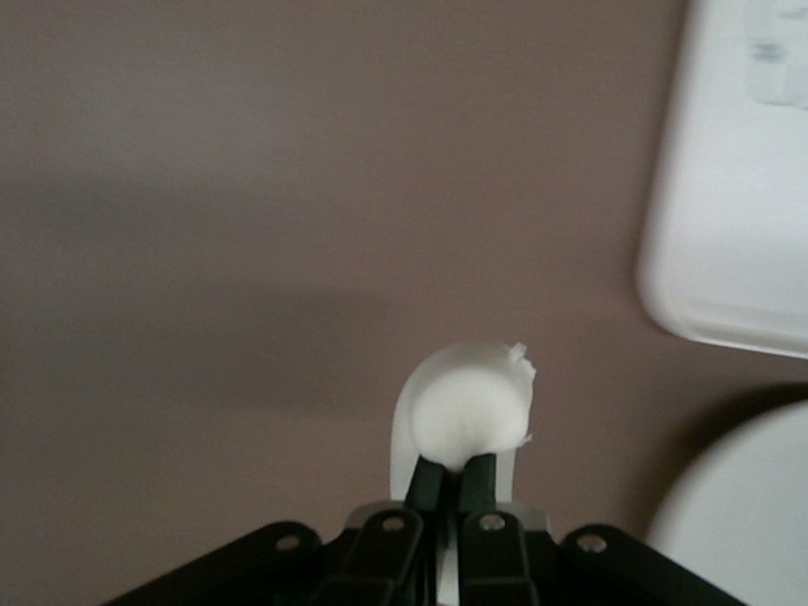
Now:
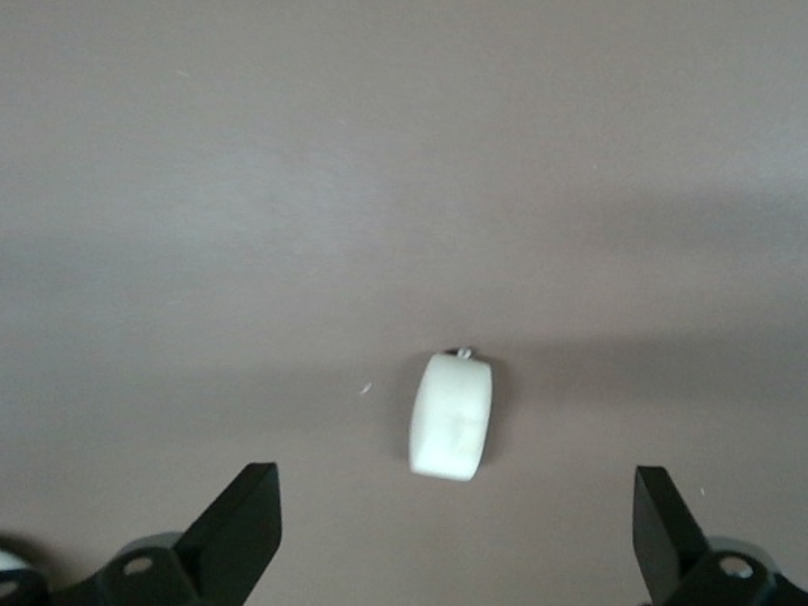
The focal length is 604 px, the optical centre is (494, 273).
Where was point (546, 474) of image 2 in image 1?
[92, 314]
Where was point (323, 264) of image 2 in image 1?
out of view
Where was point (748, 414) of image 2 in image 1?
[317, 280]
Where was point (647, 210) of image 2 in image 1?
[226, 32]
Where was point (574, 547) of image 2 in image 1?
[117, 400]
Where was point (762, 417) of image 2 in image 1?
[333, 286]
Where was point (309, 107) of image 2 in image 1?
out of view
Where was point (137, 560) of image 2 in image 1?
on the gripper
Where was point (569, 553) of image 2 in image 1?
[112, 407]
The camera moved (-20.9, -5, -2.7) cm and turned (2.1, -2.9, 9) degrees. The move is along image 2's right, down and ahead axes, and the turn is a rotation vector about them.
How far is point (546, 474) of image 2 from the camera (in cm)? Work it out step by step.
In image 1: (92, 314)
Lens distortion: small
Corrected for the turn = (92, 314) rotated by (-2.1, 2.9, -9) degrees = (145, 393)
Parallax in x = 145 − 546 = -401 px
Pixels from centre = 145 − 494 = -349 px
Depth = (focal length × move right − pixels from centre × move ahead) ÷ parallax = (604 × (-20.9) − (-349) × (-2.7)) ÷ (-401) = (-12623.6 − 942.3) ÷ (-401) = -13565.9 ÷ (-401) = 33.8 cm
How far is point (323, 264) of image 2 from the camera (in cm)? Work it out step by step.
In image 1: out of view, so can't triangulate
Depth ≈ 32.6 cm
